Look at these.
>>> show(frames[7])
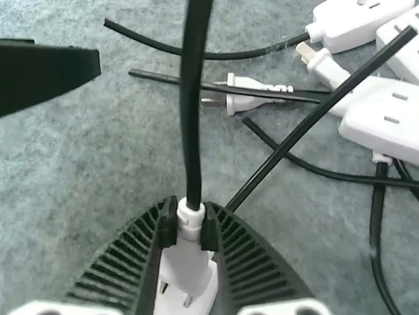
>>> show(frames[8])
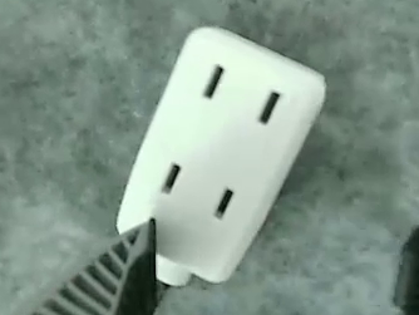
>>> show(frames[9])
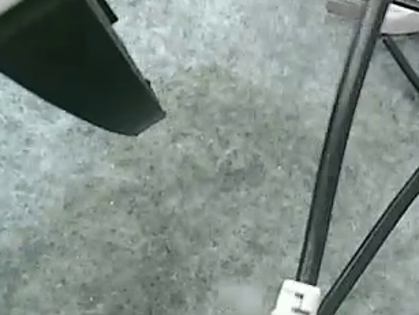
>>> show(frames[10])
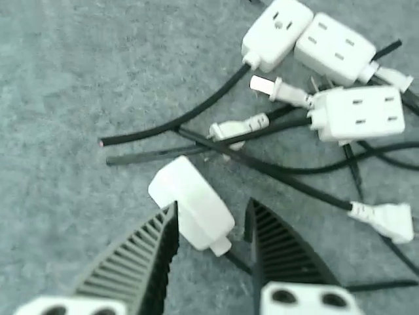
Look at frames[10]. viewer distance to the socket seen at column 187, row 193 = 15.9 cm.
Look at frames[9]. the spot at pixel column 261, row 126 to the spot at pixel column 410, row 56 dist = 6.6 cm.
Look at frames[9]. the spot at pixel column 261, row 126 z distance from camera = 21.5 cm.
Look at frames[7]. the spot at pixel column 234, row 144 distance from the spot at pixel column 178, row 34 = 9.7 cm.
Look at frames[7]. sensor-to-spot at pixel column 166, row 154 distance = 18.7 cm.
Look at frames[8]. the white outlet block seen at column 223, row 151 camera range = 11.5 cm.
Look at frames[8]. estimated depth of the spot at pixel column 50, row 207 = 13.9 cm.
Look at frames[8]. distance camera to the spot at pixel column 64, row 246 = 14.0 cm.
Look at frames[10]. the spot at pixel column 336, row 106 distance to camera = 18.1 cm.
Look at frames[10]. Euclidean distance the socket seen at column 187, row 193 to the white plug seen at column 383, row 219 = 12.5 cm.
